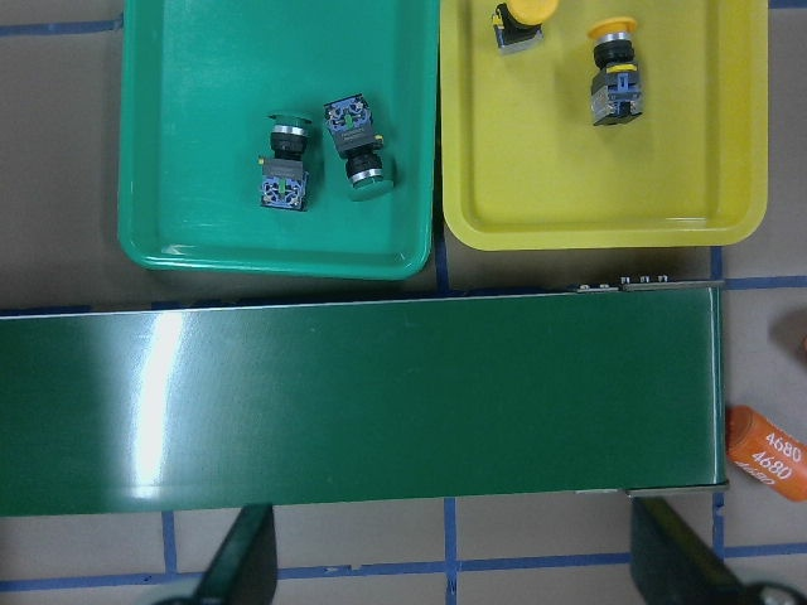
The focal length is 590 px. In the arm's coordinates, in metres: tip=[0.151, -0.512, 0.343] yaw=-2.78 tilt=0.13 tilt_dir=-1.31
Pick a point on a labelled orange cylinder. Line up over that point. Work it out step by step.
Labelled orange cylinder: pixel (763, 450)
Where the gripper would land: (419, 386)
Gap right in the image ≈ 0.282 m
Gap up in the image ≈ -0.065 m
Image right, in the arm's axes = (cos(yaw), sin(yaw)) = (cos(-2.78), sin(-2.78)) = (-0.935, -0.354)
Image up, in the arm's axes = (-sin(yaw), cos(yaw)) = (0.354, -0.935)
Move = gap right × image right + gap up × image up = 0.282 × (-0.935, -0.354) + (-0.065) × (0.354, -0.935) = (-0.287, -0.039) m
Goal = tip + move = (0.151, -0.512) + (-0.287, -0.039) = (-0.136, -0.551) m
Distance to move = √((-0.287)² + (-0.039)²) = 0.290 m
Lined up before moving (within 0.02 m)? 0.290 ≥ 0.02, so no
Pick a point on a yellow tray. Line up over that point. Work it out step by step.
Yellow tray: pixel (536, 179)
Where the gripper would land: (419, 386)
Gap right in the image ≈ 0.104 m
Gap up in the image ≈ 0.165 m
Image right, in the arm's axes = (cos(yaw), sin(yaw)) = (cos(-2.78), sin(-2.78)) = (-0.935, -0.354)
Image up, in the arm's axes = (-sin(yaw), cos(yaw)) = (0.354, -0.935)
Move = gap right × image right + gap up × image up = 0.104 × (-0.935, -0.354) + 0.165 × (0.354, -0.935) = (-0.039, -0.191) m
Goal = tip + move = (0.151, -0.512) + (-0.039, -0.191) = (0.112, -0.703) m
Distance to move = √((-0.039)² + (-0.191)²) = 0.195 m
Lined up before moving (within 0.02 m)? 0.195 ≥ 0.02, so no
